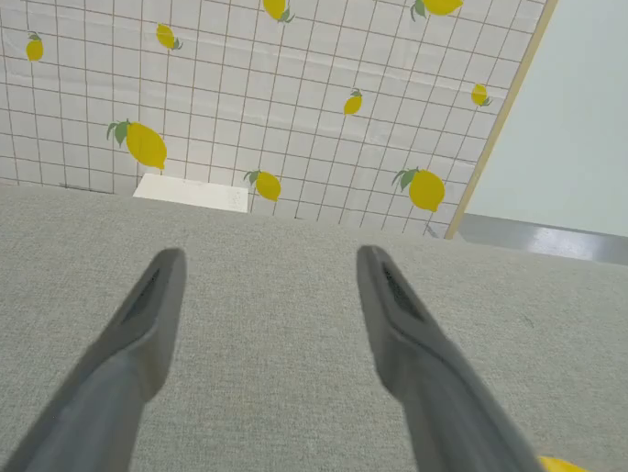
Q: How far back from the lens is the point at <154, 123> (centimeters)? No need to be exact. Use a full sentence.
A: The camera is separated from the point at <154, 123> by 86 centimeters.
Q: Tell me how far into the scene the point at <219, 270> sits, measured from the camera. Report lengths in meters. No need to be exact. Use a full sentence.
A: In this image, the depth of the point at <219, 270> is roughly 0.34 meters.
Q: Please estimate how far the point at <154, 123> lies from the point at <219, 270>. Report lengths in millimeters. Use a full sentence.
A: The 3D distance between the point at <154, 123> and the point at <219, 270> comes to 627 millimeters.
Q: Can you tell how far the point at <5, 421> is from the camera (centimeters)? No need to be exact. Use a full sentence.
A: Seen from the camera, the point at <5, 421> lies at a depth of 20 centimeters.
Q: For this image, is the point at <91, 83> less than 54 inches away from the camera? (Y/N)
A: Y
